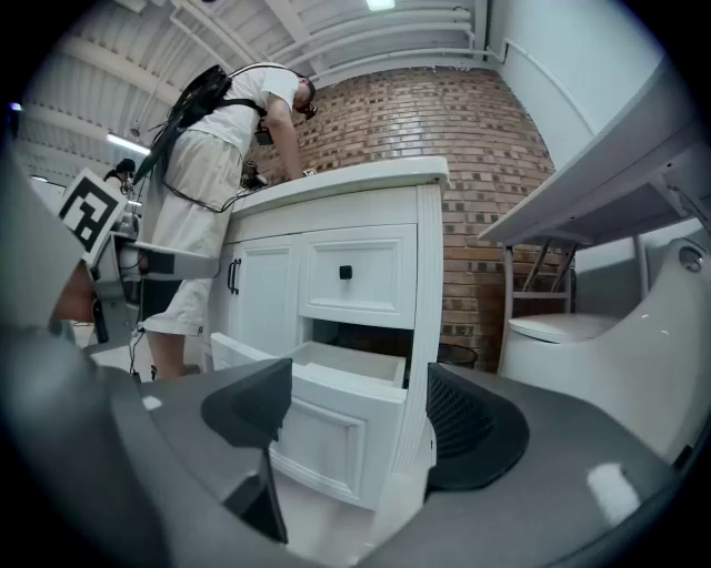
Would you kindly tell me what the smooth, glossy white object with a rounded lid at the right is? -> It appears to be a white toilet with its lid closed.
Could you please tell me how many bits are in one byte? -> Eight bits
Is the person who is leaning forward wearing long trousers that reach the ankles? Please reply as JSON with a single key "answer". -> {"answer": "no"}
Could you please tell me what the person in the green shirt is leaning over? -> The shirt is white; a white cabinet's countertop.
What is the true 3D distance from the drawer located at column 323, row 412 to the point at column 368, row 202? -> Approximately 38.7 cm
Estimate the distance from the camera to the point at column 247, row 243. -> Approximately 51.1 cm
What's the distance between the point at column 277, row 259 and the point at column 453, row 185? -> Approximately 83.9 cm
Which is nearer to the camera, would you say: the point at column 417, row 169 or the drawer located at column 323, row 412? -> The drawer located at column 323, row 412
